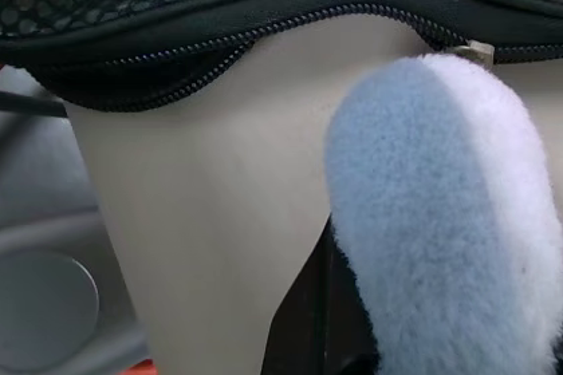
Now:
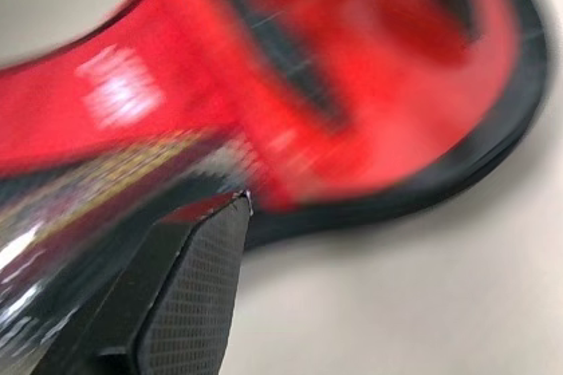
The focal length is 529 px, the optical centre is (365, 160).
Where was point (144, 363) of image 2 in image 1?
on the gripper
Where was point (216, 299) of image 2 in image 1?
on the gripper
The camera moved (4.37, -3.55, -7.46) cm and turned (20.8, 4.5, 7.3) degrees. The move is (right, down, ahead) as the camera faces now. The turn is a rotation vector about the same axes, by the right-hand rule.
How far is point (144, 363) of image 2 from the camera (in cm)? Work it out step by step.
In image 1: it moves with the camera, so can't triangulate
Depth ≈ 6.0 cm
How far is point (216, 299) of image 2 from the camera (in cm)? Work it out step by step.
In image 1: it moves with the camera, so can't triangulate
Depth ≈ 8.3 cm
